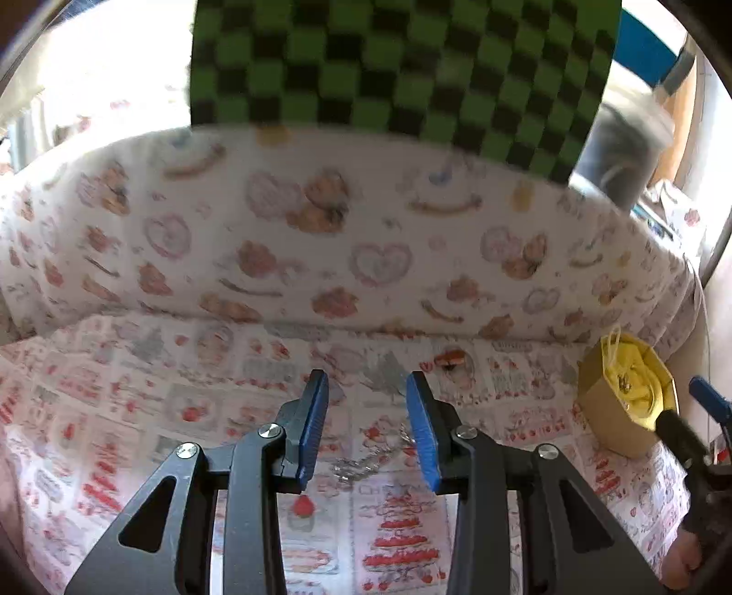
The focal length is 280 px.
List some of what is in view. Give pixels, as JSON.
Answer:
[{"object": "ring", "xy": [366, 460]}]

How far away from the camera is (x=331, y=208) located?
13.5 cm

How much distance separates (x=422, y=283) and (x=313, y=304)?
7.3 centimetres

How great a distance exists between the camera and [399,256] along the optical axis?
162 millimetres

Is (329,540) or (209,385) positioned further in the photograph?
(209,385)

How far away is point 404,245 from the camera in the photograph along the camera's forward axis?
0.156 metres

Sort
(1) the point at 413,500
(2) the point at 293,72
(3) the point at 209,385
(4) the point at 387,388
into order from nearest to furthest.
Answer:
(2) the point at 293,72 < (1) the point at 413,500 < (3) the point at 209,385 < (4) the point at 387,388

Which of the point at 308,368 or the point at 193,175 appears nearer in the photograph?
the point at 193,175

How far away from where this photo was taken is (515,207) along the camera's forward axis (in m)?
0.138

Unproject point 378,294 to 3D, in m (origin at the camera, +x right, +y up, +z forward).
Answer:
(0.010, 0.007, 0.184)

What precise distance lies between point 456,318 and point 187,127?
214 millimetres

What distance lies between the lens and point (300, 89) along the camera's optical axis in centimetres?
7.5

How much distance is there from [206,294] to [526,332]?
263 mm

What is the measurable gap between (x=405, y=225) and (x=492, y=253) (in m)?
0.061

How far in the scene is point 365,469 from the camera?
13.6cm

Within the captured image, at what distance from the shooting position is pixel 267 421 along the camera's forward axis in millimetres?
143

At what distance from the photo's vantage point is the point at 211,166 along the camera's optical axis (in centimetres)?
11.0

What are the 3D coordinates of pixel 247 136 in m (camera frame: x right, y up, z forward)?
(-0.053, 0.077, 0.102)
